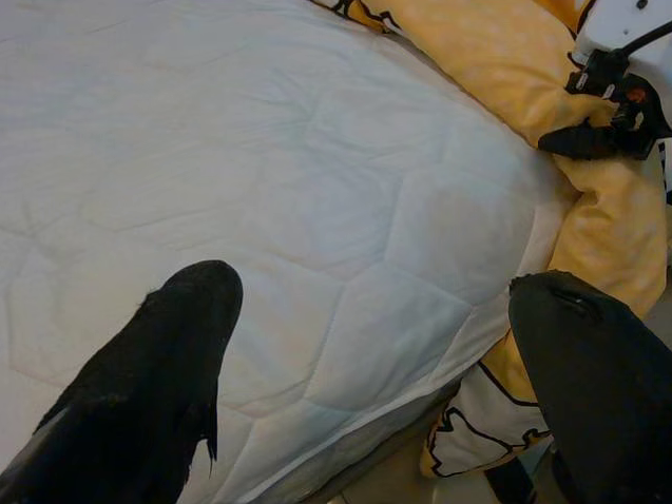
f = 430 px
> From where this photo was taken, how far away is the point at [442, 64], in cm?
Depth: 40.8 cm.
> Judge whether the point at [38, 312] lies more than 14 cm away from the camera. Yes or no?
yes
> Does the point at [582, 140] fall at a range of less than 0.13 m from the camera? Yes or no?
no
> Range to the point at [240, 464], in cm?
About 29.3 cm.
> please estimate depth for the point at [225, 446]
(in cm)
Roughly 28.5 cm from the viewpoint.
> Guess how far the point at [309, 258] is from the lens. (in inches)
The depth is 12.6 in.
